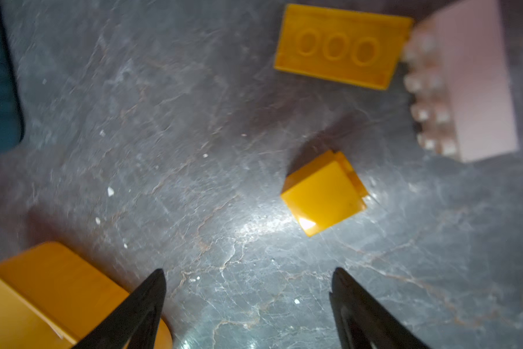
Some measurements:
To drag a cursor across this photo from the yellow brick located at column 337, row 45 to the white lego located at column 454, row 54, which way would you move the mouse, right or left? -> Right
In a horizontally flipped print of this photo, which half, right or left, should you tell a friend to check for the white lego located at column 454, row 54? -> Left
